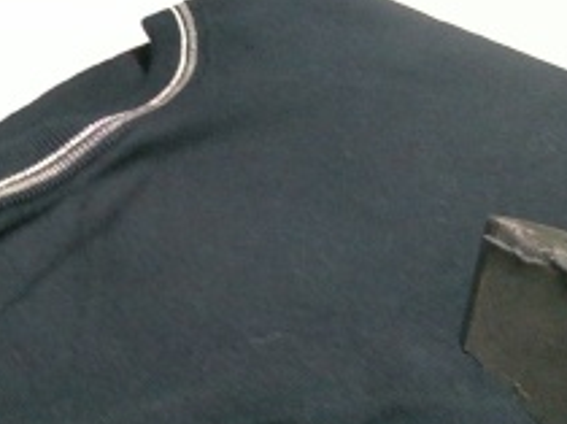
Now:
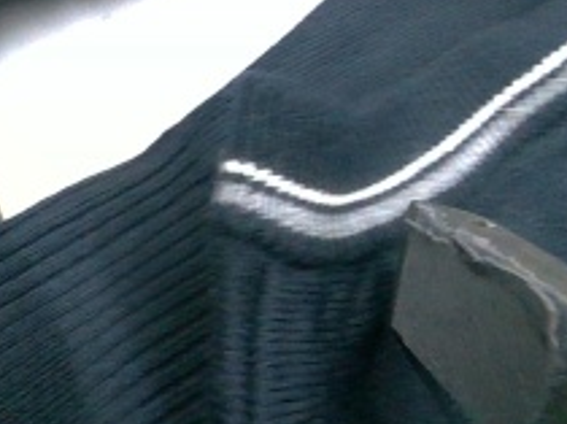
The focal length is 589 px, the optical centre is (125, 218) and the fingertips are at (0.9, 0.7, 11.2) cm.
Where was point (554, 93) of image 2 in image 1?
[90, 145]
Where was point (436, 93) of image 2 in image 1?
[26, 147]
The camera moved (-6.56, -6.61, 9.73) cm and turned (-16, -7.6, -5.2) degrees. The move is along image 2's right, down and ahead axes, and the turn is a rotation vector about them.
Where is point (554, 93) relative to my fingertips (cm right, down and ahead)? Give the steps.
In image 1: (90, 145)
Lens distortion: small
Corrected for the turn = (90, 145) rotated by (16, 7.6, 5.2) degrees = (184, -33)
Parallax in x = 184 − 554 = -370 px
Pixels from centre = 184 − 125 = 59 px
Depth = (focal length × move right − pixels from centre × move ahead) ÷ parallax = (589 × (-6.56) − 59 × 9.73) ÷ (-370) = (-3863.84 − 574.07) ÷ (-370) = -4437.91 ÷ (-370) = 12.0 cm
Right of the camera = (x − centre x) × depth ÷ focal length = (554 − 125) × 12.0 ÷ 589 = 8.7 cm
Down from the camera = (y − centre y) × depth ÷ focal length = (93 − 218) × 12.0 ÷ 589 = -2.5 cm
Offset = (right, down, depth) − fingertips = (8.7, -2.5, 12.0) − (0.9, 0.7, 11.2) = (7.8, -3.2, 0.8) cm
Between the fingers? no
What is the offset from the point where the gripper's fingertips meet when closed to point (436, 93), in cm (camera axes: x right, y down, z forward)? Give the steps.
In image 1: (26, 147)
Lens distortion: small
Corrected for the turn = (26, 147) rotated by (16, 7.6, 5.2) degrees = (116, -34)
Parallax in x = 116 − 436 = -320 px
Pixels from centre = 116 − 125 = -9 px
Depth = (focal length × move right − pixels from centre × move ahead) ÷ parallax = (589 × (-6.56) − (-9) × 9.73) ÷ (-320) = (-3863.84 − (-87.57)) ÷ (-320) = -3776.27 ÷ (-320) = 11.8 cm
Right of the camera = (x − centre x) × depth ÷ focal length = (436 − 125) × 11.8 ÷ 589 = 6.2 cm
Down from the camera = (y − centre y) × depth ÷ focal length = (93 − 218) × 11.8 ÷ 589 = -2.5 cm
Offset = (right, down, depth) − fingertips = (6.2, -2.5, 11.8) − (0.9, 0.7, 11.2) = (5.3, -3.2, 0.6) cm
Between the fingers? no
